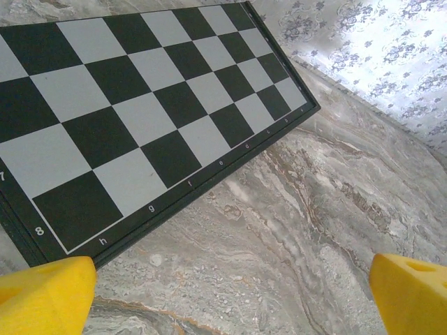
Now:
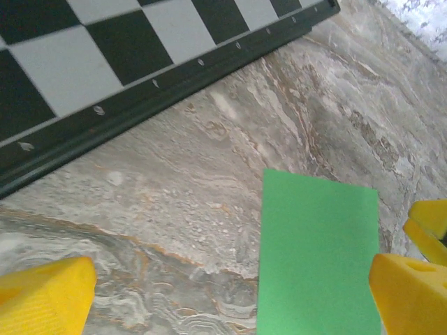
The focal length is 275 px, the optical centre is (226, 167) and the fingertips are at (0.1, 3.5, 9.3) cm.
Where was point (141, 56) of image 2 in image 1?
[179, 164]
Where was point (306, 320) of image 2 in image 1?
out of view
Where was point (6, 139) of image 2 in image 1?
[91, 237]
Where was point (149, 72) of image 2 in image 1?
[185, 175]
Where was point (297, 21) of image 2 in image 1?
[288, 121]
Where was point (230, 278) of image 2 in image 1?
out of view
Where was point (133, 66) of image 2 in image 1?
[173, 172]
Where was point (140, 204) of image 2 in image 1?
[176, 281]
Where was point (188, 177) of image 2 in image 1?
[213, 254]
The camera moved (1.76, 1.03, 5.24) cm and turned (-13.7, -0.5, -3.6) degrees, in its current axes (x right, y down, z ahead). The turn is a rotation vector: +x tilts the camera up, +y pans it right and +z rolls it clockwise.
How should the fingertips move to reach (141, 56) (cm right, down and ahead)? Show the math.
In image 1: (179, 164)
Lens distortion: small
Corrected for the turn = (179, 164) rotated by (13.7, 0.5, 3.6) degrees = (182, 94)
Shift in x = 182 - 141 = 41 px
Pixels from centre = 182 - 226 = -44 px
Depth = (focal length · move right - pixels from centre · move ahead) / shift = (275 · 1.76 - (-44) · 5.24) / 41 = (484 - (-230.56)) / 41 = 714.56 / 41 = 17.4 cm
Right of the camera = (x - centre x) · depth / focal length = (141 - 226) · 17.4 / 275 = -5.4 cm
Down from the camera = (y - centre y) · depth / focal length = (56 - 167) · 17.4 / 275 = -7.0 cm
From the fingertips = (right, down, depth) - fingertips = (-5.4, -7.0, 17.4) - (0.1, 3.5, 9.3) = (-5.5, -10.5, 8.1) cm
Between the fingers? no
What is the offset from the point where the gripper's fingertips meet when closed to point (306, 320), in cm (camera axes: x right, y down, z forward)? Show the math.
In image 1: out of view, so can't triangulate
Estimated depth ≈ 27.3 cm
Right of the camera = (x - centre x) · depth / focal length = (306 - 226) · 27.3 / 275 = 7.9 cm
Down from the camera = (y - centre y) · depth / focal length = (320 - 167) · 27.3 / 275 = 15.2 cm
From the fingertips = (right, down, depth) - fingertips = (7.9, 15.2, 27.3) - (0.1, 3.5, 9.3) = (7.8, 11.7, 18.0) cm
Between the fingers? no
